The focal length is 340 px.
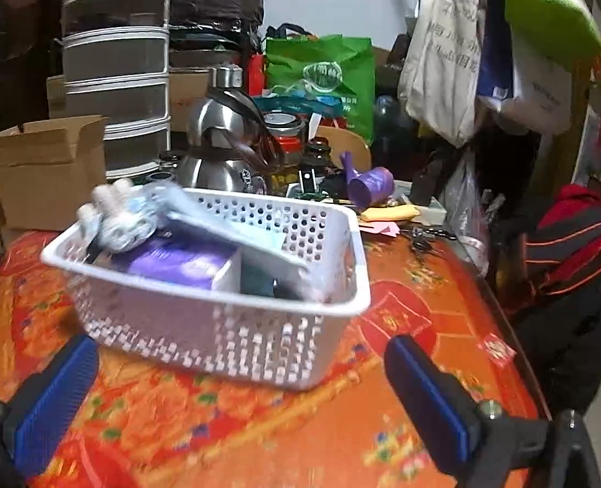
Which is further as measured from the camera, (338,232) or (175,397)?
(338,232)

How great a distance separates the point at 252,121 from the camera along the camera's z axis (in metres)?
0.486

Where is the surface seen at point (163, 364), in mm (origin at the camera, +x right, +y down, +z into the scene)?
(-142, 130, 323)

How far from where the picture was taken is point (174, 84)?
3.015ft

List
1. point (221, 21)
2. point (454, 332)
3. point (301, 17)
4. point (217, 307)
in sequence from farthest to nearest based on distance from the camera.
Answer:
point (301, 17), point (221, 21), point (454, 332), point (217, 307)

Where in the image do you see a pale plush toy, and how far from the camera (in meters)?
(124, 219), 0.273 meters

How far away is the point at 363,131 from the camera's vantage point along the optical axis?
110.4 cm

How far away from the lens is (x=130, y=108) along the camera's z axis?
57.4cm

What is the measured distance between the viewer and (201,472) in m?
0.228

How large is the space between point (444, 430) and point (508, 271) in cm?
82.7

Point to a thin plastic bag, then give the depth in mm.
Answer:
[240,233], 317 mm

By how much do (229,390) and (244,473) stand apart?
93 mm

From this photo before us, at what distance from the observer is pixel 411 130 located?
1.114m

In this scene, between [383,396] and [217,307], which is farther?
[383,396]

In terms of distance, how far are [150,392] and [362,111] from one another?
1047mm

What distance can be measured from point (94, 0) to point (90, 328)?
0.616 metres

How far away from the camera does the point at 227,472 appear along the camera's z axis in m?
0.233

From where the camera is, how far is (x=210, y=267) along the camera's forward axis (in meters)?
0.300

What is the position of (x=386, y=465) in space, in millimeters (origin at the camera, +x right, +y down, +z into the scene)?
(86, 197, 253)
